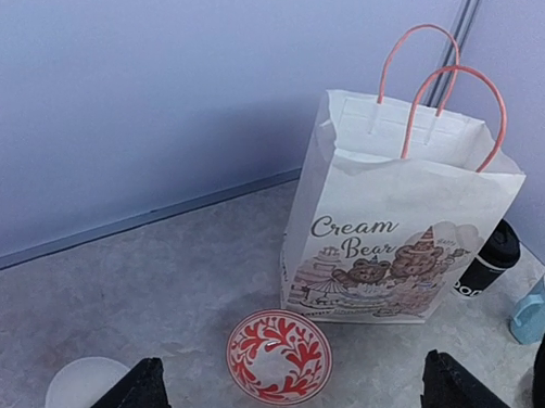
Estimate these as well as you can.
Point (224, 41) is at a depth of 18.5in.
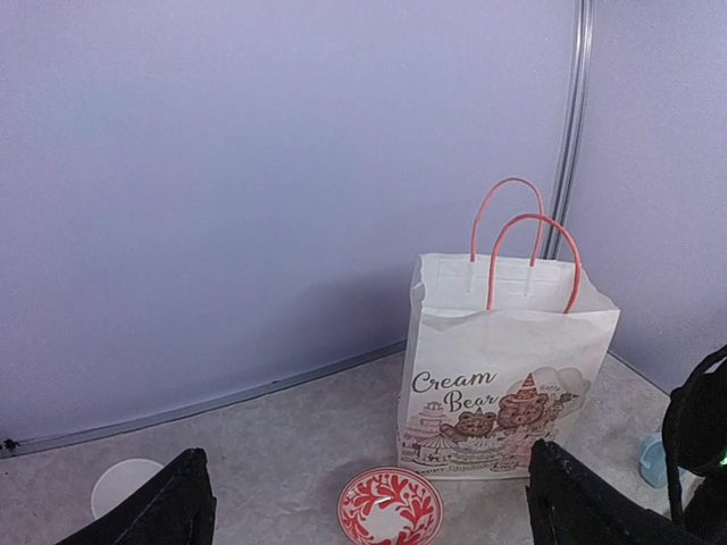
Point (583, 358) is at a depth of 14.5in.
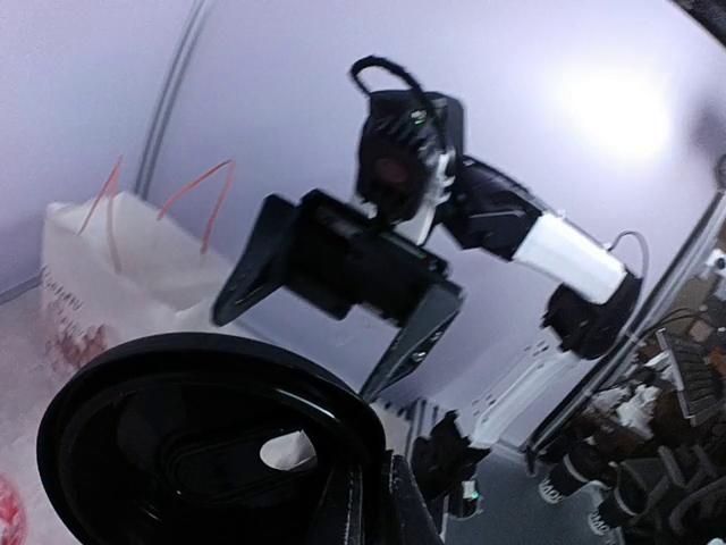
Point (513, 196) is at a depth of 13.1in.
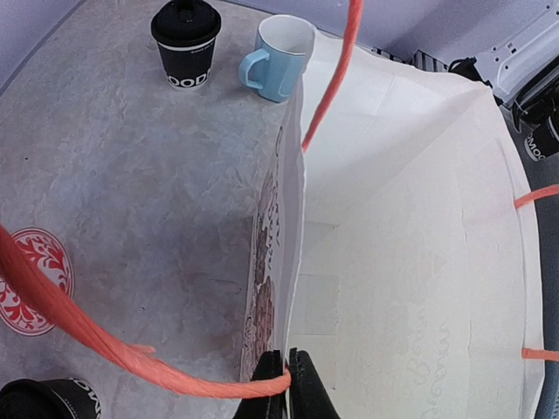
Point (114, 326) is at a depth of 11.7in.
